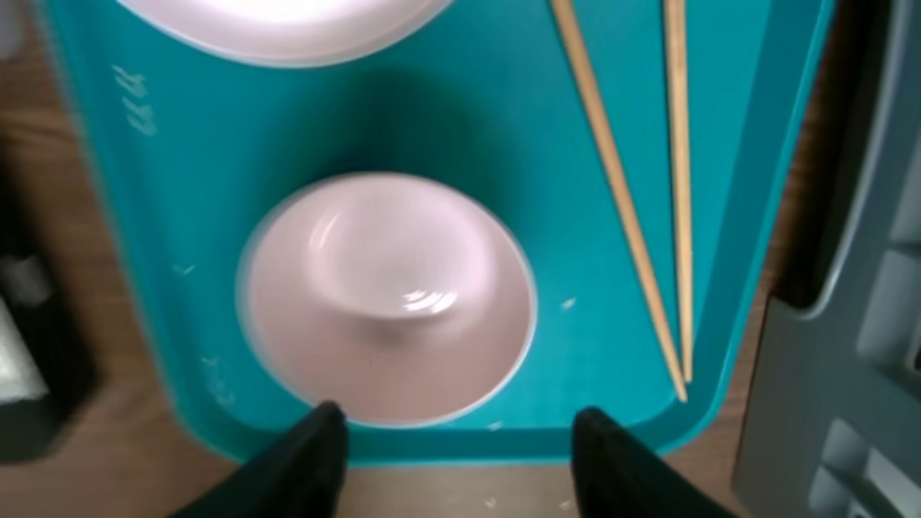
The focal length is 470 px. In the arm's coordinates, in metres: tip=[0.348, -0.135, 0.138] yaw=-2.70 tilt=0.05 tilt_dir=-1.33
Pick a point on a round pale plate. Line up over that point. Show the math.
Round pale plate: pixel (413, 383)
Spot straight below the gripper: (457, 219)
Gap right in the image ~ -0.022 m
Gap up in the image ~ -0.078 m
Image right, in the arm's axes = (cos(yaw), sin(yaw)) = (cos(-2.70), sin(-2.70)) = (-0.904, -0.427)
Image up, in the arm's axes = (-sin(yaw), cos(yaw)) = (0.427, -0.904)
Move = gap right * image right + gap up * image up = -0.022 * (-0.904, -0.427) + (-0.078) * (0.427, -0.904) = (-0.013, 0.080) m
Target = tip + move = (0.348, -0.135) + (-0.013, 0.080) = (0.335, -0.055) m
Length of the move = sqrt((-0.013)**2 + 0.080**2) = 0.081 m
Lined up already (within 0.02 m)? 0.081 >= 0.02, so no
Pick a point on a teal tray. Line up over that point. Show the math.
Teal tray: pixel (216, 131)
Spot straight below the gripper: (457, 219)
Gap right in the image ~ -0.108 m
Gap up in the image ~ 0.039 m
Image right, in the arm's axes = (cos(yaw), sin(yaw)) = (cos(-2.70), sin(-2.70)) = (-0.904, -0.427)
Image up, in the arm's axes = (-sin(yaw), cos(yaw)) = (0.427, -0.904)
Move = gap right * image right + gap up * image up = -0.108 * (-0.904, -0.427) + 0.039 * (0.427, -0.904) = (0.114, 0.011) m
Target = tip + move = (0.348, -0.135) + (0.114, 0.011) = (0.462, -0.124) m
Length of the move = sqrt(0.114**2 + 0.011**2) = 0.115 m
Lined up already (within 0.02 m)? 0.115 >= 0.02, so no
